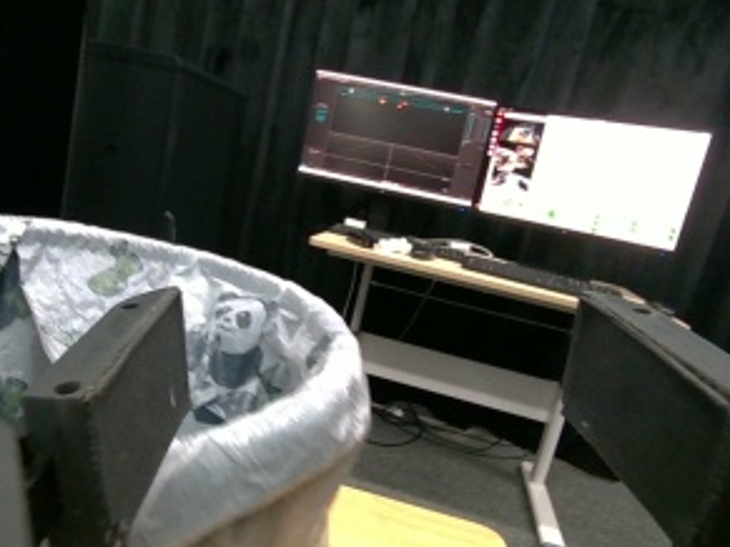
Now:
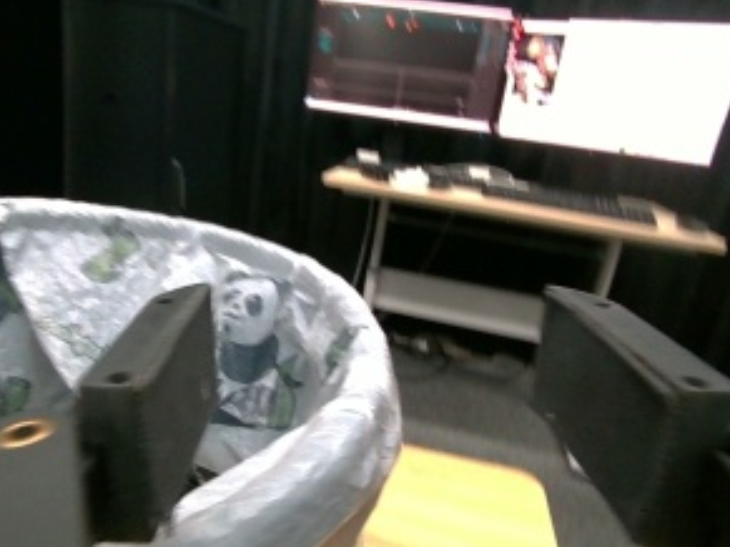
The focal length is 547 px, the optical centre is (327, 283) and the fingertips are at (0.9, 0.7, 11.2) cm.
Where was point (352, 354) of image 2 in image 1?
[330, 351]
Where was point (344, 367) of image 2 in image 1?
[323, 361]
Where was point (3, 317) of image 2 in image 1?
[11, 321]
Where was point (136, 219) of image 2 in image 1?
[141, 243]
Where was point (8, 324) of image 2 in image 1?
[14, 328]
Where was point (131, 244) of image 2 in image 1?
[134, 265]
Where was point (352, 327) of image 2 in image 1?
[330, 333]
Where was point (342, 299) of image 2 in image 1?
[322, 314]
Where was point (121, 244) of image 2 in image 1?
[125, 264]
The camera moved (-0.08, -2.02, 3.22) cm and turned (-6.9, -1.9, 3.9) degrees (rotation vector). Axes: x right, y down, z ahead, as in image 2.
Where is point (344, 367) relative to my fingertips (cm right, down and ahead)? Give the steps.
Same point in image 1: (323, 361)
Lens distortion: small
Without the rotation = (323, 361) rotated by (6.9, 1.9, -3.9) degrees = (344, 294)
Parallax in y = 294 − 367 = -73 px
Pixels from centre = 294 − 283 = 11 px
Depth = (focal length × move down − pixels from centre × move ahead) ÷ parallax = (547 × (-2.02) − 11 × 3.22) ÷ (-73) = (-1104.94 − 35.42) ÷ (-73) = -1140.36 ÷ (-73) = 15.6 cm
Right of the camera = (x − centre x) × depth ÷ focal length = (344 − 327) × 15.6 ÷ 547 = 0.5 cm
Down from the camera = (y − centre y) × depth ÷ focal length = (367 − 283) × 15.6 ÷ 547 = 2.4 cm
Offset = (right, down, depth) − fingertips = (0.5, 2.4, 15.6) − (0.9, 0.7, 11.2) = (-0.4, 1.7, 4.4) cm
If I closed now, would that point be between the fingertips? no
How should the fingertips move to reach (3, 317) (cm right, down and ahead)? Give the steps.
Same point in image 1: (11, 321)
Lens distortion: small
Without the rotation = (11, 321) rotated by (6.9, 1.9, -3.9) degrees = (37, 275)
Parallax in y = 275 − 317 = -42 px
Pixels from centre = 275 − 283 = -8 px
Depth = (focal length × move down − pixels from centre × move ahead) ÷ parallax = (547 × (-2.02) − (-8) × 3.22) ÷ (-42) = (-1104.94 − (-25.76)) ÷ (-42) = -1079.18 ÷ (-42) = 25.7 cm
Right of the camera = (x − centre x) × depth ÷ focal length = (3 − 327) × 25.7 ÷ 547 = -15.2 cm
Down from the camera = (y − centre y) × depth ÷ focal length = (317 − 283) × 25.7 ÷ 547 = 1.6 cm
Offset = (right, down, depth) − fingertips = (-15.2, 1.6, 25.7) − (0.9, 0.7, 11.2) = (-16.1, 0.9, 14.5) cm
If I closed now, would that point be between the fingertips? no
